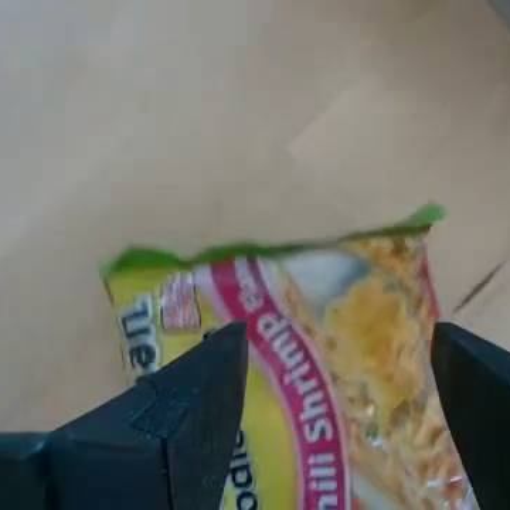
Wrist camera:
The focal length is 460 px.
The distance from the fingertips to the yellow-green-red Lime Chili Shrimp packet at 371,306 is 4.2 cm.
